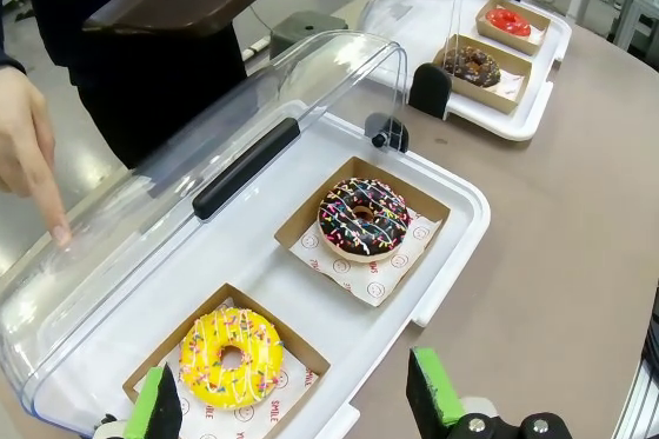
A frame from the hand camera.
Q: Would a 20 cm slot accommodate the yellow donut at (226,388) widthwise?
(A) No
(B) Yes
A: B
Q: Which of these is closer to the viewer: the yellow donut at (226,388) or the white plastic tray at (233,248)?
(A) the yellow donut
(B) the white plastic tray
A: A
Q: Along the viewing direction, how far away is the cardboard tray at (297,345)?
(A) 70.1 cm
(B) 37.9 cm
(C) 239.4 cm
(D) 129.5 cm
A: B
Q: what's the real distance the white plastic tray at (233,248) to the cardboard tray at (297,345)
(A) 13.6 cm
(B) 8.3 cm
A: A
